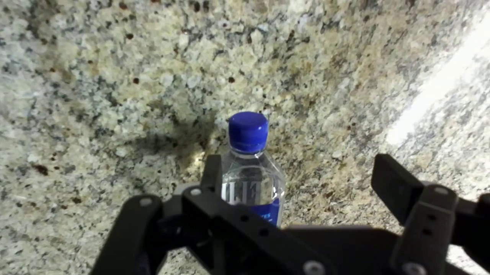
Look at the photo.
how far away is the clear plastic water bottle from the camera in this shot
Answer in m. 0.213 m
